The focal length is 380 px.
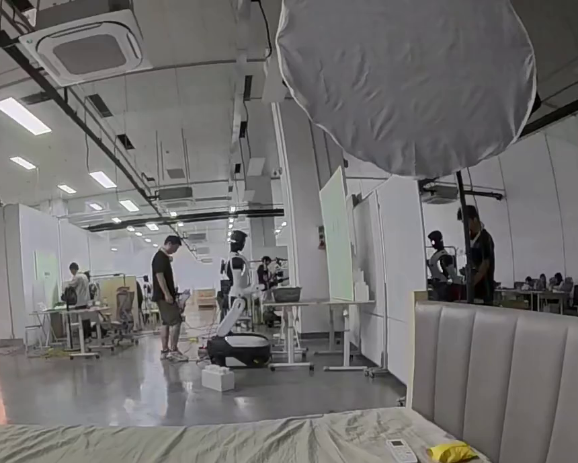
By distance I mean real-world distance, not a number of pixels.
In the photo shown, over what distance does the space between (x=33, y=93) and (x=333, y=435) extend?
517.0cm

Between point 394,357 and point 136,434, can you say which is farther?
point 394,357

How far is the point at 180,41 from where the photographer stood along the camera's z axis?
4.806 metres

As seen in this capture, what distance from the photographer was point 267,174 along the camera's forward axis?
7001 mm

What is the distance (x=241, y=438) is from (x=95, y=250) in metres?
6.026

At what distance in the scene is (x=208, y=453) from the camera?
80.8 centimetres

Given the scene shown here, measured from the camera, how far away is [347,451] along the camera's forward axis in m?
0.840

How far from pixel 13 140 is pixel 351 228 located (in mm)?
5463

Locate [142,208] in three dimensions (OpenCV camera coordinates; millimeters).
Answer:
(-2581, -488, 6619)

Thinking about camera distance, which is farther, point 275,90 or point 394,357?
point 275,90

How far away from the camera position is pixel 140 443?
83.6 centimetres

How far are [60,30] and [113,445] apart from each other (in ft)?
9.736

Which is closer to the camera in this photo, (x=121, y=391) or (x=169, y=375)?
(x=121, y=391)

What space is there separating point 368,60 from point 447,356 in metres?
0.866

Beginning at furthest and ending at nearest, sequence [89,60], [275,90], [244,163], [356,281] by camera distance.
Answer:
[244,163], [275,90], [356,281], [89,60]

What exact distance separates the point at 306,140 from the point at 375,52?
16.108 ft

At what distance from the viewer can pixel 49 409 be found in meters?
2.306

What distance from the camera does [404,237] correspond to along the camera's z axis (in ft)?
10.005

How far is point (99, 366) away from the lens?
385.4 cm

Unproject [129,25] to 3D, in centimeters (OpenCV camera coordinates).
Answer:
(-102.8, -165.6, 257.4)

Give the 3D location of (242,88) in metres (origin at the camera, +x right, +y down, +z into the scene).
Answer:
(-0.568, -2.206, 5.768)

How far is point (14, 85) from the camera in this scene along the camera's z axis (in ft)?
13.056

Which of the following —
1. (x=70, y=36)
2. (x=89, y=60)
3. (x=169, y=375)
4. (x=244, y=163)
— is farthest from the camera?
(x=244, y=163)
